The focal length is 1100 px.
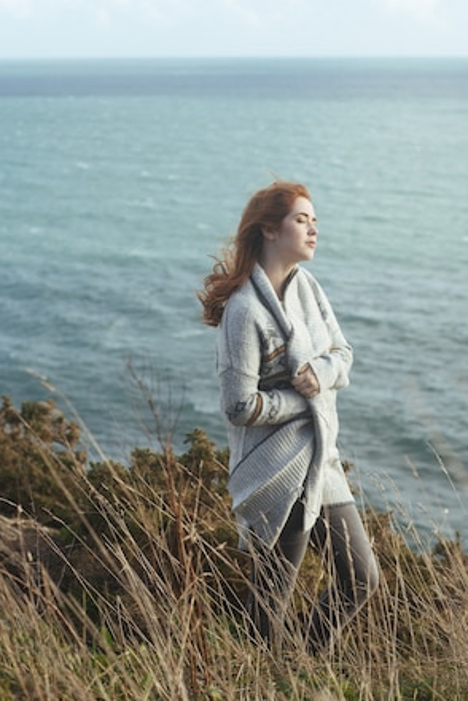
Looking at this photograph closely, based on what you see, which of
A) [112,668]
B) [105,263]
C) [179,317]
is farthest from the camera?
[105,263]

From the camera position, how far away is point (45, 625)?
3.77 metres

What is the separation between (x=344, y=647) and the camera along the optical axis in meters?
4.26

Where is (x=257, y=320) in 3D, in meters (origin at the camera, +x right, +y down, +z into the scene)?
(0.10, -0.13, 4.57)

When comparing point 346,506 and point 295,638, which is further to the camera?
point 346,506

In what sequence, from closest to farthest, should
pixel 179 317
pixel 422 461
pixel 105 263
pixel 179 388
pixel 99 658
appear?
pixel 99 658
pixel 422 461
pixel 179 388
pixel 179 317
pixel 105 263

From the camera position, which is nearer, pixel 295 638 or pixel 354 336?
pixel 295 638

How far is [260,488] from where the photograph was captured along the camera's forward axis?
452cm

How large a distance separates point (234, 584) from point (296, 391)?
1.39 metres

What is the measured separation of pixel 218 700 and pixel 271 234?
207cm

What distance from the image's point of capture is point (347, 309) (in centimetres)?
2613

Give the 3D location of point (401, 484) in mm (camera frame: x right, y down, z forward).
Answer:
(2239, 1782, 14485)

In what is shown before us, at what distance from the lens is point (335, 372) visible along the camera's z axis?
187 inches

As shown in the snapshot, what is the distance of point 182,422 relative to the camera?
699 inches

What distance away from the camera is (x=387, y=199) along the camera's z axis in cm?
4949

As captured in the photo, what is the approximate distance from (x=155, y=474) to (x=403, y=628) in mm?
1879

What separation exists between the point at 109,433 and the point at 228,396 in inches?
476

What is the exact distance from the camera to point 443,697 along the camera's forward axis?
387cm

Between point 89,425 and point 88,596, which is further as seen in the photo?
point 89,425

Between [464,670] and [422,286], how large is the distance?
2558 cm

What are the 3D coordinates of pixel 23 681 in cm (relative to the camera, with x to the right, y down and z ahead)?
(-58, 91, 300)

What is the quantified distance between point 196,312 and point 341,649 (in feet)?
73.4

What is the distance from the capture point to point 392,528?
17.8 ft
